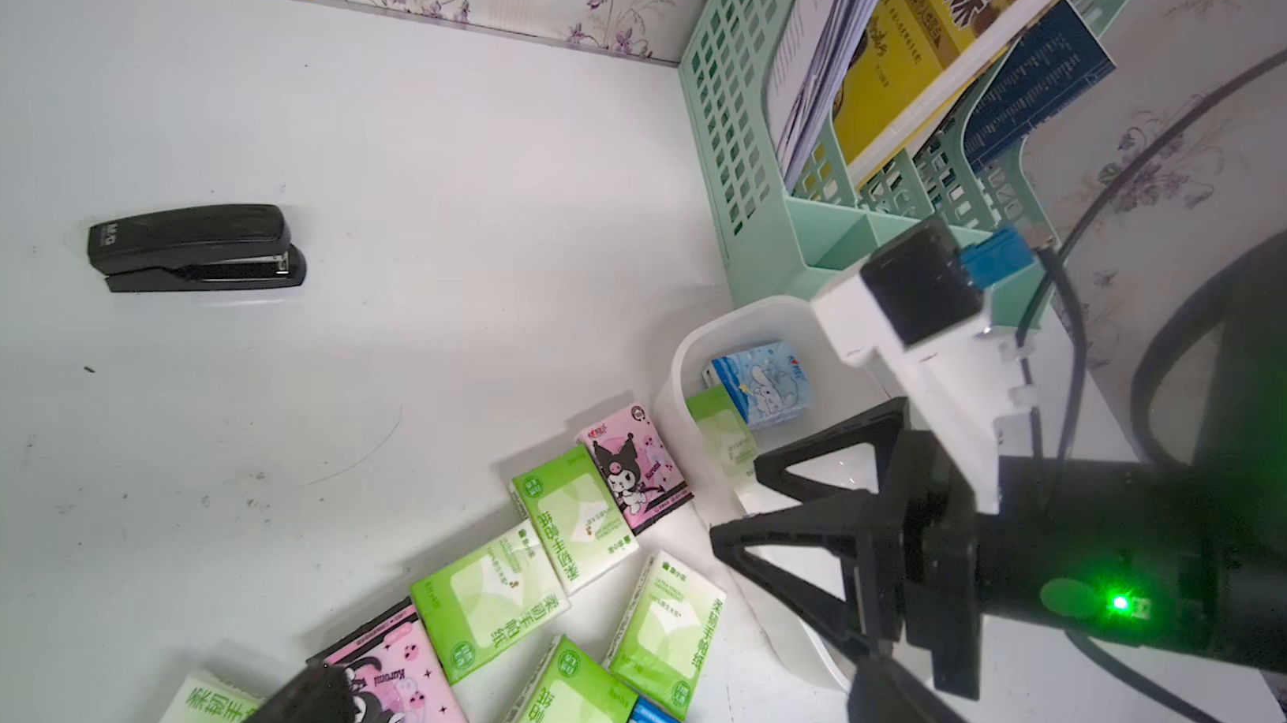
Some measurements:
Input: To bring the black stapler to the middle of the view, should the image content be dragged right or left?
Options: left | right
Output: right
Input: If you stood beside the camera facing the same way as the lens, which side is the black stapler on, right or left?
Options: left | right
Output: left
